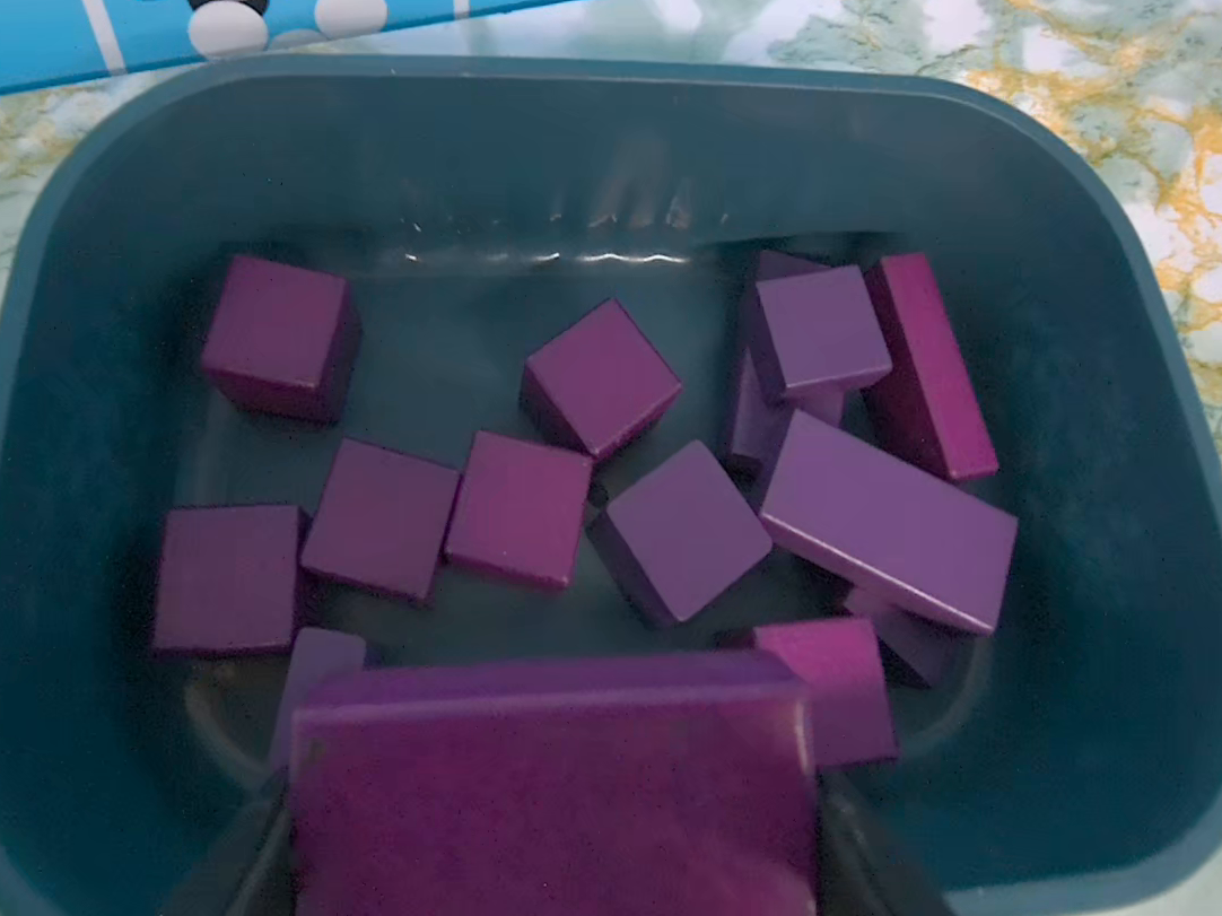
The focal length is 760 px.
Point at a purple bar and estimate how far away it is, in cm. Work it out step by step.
Location: (887, 526)
Edges: (769, 468), (1004, 586)
Size in pixels = √((1004 − 769)² + (586 − 468)²) = 263 px
Actual size ≈ 6.0 cm
Depth = focal length × actual size / size in pixels = 760 × 6.0 / 263 = 17.3 cm
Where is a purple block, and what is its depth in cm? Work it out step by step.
Location: (548, 819)
Edges: (294, 832), (813, 805)
Size in pixels = √((813 − 294)² + (832 − 805)²) = 520 px
Actual size ≈ 5.8 cm
Depth = focal length × actual size / size in pixels = 760 × 5.8 / 520 = 8.5 cm
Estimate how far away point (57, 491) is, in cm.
14.7
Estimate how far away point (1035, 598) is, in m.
0.198
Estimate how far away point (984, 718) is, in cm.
19.3
